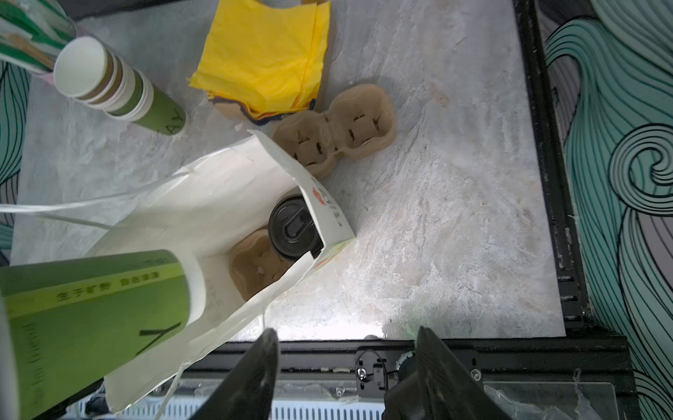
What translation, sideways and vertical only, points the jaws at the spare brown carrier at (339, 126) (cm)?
1.0 cm left; 2.2 cm up
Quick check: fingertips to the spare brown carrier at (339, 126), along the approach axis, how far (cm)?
about 36.2 cm
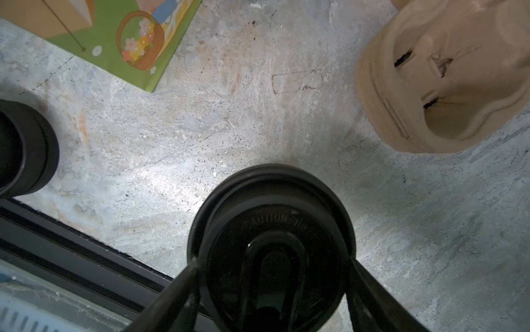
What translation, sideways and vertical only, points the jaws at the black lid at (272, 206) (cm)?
0.1 cm right; 3.4 cm up
